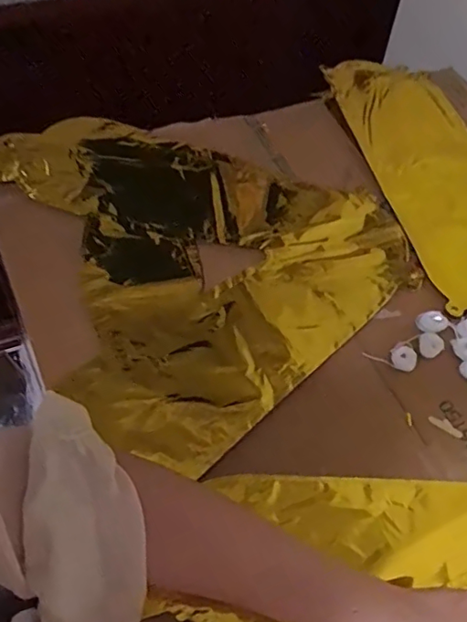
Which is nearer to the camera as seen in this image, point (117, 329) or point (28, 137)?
point (117, 329)

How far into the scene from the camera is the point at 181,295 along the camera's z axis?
494 millimetres

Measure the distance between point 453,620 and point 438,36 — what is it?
91.2 centimetres

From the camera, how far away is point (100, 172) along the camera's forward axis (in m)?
0.582

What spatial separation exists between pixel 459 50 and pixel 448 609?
92.9cm

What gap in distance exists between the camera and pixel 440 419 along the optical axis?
441 mm

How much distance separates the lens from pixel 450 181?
0.604 metres

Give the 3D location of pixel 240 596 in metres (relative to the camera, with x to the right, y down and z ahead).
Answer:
(0.004, 0.175, 0.347)

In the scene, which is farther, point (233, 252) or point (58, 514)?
point (233, 252)

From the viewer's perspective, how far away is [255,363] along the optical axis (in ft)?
1.502

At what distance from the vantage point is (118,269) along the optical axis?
0.511 m

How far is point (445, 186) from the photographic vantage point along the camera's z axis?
1.968ft

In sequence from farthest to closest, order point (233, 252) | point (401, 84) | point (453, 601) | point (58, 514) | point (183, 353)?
1. point (401, 84)
2. point (233, 252)
3. point (183, 353)
4. point (453, 601)
5. point (58, 514)

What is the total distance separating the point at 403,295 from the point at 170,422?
23.0cm

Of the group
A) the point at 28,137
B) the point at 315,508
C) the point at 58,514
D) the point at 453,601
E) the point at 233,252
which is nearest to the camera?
the point at 58,514

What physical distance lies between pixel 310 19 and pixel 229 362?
79.5cm

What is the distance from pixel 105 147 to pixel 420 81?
1.270ft

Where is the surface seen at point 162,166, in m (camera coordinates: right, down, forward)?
(-0.071, -0.144, 0.581)

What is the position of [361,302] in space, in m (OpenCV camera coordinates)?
(0.110, -0.007, 0.493)

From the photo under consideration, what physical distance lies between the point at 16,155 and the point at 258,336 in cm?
30.7

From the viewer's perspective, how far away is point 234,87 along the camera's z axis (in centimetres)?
107.6

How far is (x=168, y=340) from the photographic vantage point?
1.542 feet

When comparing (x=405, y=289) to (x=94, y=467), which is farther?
(x=405, y=289)
